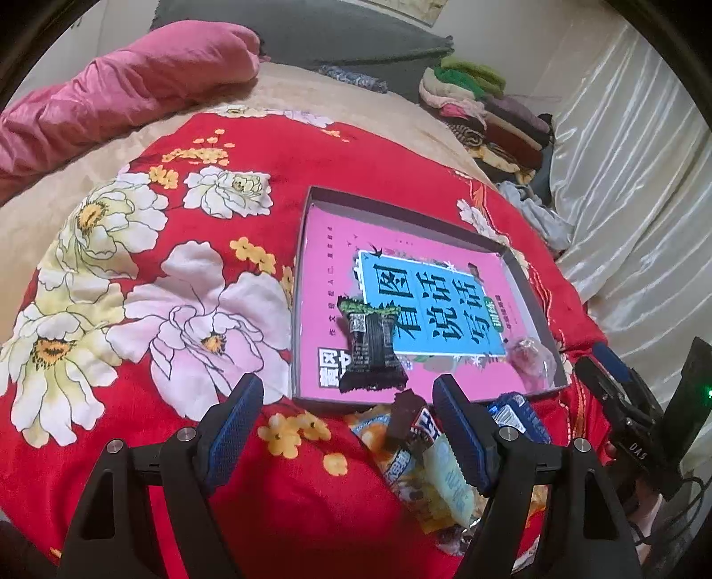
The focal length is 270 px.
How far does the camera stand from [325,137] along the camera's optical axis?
43.7 cm

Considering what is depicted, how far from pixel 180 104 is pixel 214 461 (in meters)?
0.709

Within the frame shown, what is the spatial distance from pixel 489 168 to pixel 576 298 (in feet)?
4.420

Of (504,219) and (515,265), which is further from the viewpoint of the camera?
(504,219)

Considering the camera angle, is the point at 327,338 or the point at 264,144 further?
the point at 264,144

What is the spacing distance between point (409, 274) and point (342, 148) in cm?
29.6

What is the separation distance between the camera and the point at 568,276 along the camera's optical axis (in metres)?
1.151

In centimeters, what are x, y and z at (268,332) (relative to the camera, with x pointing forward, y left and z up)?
(19.8, 6.1, -2.0)

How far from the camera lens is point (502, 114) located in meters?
1.234

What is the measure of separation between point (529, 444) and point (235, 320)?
199 mm

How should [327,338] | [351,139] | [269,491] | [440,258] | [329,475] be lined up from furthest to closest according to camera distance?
[351,139] > [440,258] > [327,338] > [329,475] > [269,491]

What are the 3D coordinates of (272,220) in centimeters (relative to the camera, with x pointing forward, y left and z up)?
(25.3, 7.6, 8.3)

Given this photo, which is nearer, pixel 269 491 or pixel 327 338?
pixel 269 491

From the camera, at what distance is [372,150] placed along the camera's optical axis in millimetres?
475

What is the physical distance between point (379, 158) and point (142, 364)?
1.595ft

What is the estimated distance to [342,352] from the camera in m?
0.208

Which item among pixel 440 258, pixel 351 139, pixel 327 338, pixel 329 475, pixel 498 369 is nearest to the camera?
pixel 329 475

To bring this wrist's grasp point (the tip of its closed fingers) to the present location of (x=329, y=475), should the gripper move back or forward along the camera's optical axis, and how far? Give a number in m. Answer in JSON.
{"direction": "forward", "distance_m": 0.020}

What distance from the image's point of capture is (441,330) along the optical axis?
0.254 m

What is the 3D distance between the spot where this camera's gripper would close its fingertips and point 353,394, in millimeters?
66

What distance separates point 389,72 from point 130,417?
2088mm

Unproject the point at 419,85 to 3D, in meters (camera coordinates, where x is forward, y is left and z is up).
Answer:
(1.422, -0.480, 1.529)

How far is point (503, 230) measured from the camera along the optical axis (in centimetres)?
48.0

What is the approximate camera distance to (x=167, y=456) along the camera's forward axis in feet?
0.198

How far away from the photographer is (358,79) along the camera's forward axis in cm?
122.5

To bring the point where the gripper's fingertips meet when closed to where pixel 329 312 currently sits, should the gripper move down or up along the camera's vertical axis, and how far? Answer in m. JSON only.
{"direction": "up", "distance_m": 0.028}

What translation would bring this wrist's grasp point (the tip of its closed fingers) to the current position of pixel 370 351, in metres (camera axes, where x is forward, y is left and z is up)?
(0.057, -0.014, 0.003)
